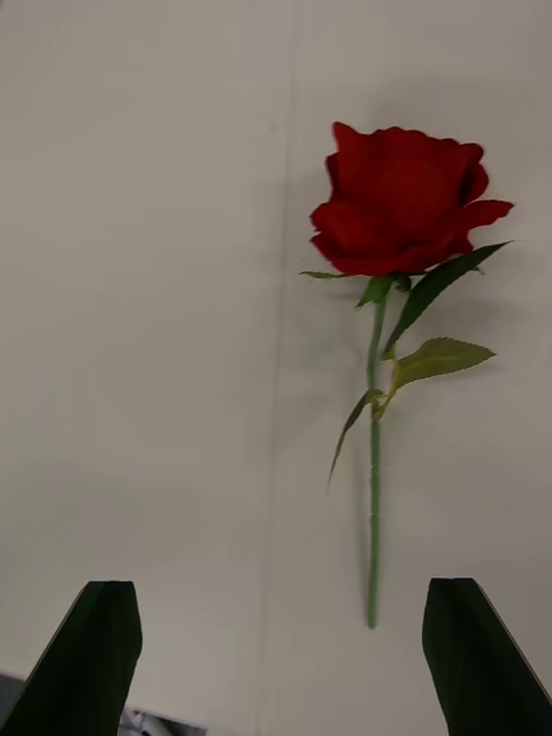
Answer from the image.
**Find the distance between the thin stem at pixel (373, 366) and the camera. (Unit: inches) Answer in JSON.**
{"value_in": 10.7}

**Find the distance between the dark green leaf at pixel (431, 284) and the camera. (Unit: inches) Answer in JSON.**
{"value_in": 7.9}

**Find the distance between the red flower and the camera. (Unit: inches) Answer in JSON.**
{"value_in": 7.6}

